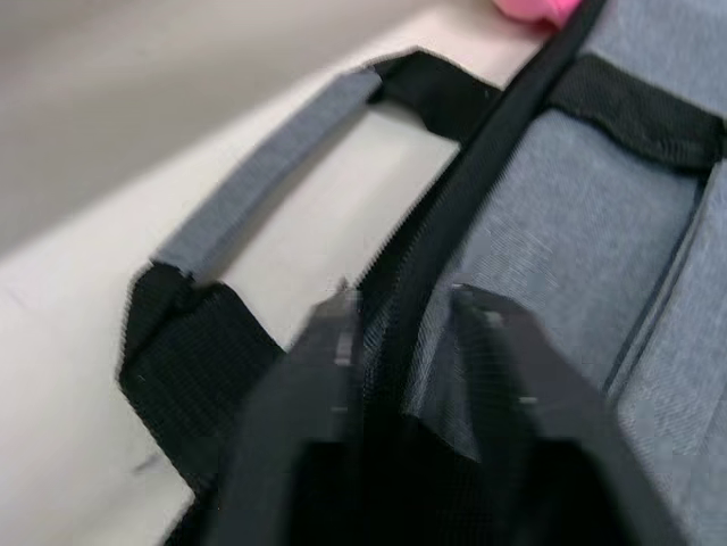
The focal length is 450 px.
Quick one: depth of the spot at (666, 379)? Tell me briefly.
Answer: I'd say 3.8 in.
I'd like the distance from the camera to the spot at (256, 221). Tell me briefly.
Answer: Roughly 5.2 in.
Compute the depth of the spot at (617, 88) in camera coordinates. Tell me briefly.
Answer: Around 5.7 in.
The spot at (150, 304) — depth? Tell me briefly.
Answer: I'd say 4.3 in.
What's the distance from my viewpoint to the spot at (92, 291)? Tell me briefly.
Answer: Roughly 4.6 in from the viewpoint.
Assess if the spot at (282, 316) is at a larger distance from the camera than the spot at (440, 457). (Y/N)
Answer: Y
